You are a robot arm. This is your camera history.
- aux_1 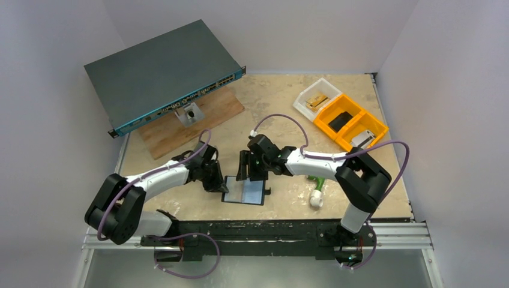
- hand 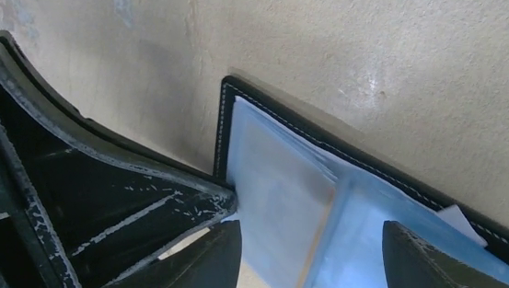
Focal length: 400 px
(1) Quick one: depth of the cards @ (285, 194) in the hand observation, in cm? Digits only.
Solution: 18.5
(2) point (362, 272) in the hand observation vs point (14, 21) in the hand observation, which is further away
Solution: point (14, 21) in the hand observation
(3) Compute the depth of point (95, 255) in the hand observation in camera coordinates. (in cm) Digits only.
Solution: 17.4
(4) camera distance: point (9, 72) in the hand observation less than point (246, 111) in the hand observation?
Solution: yes
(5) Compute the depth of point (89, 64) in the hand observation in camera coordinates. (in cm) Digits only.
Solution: 26.6
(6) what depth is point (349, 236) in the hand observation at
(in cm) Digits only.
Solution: 17.0
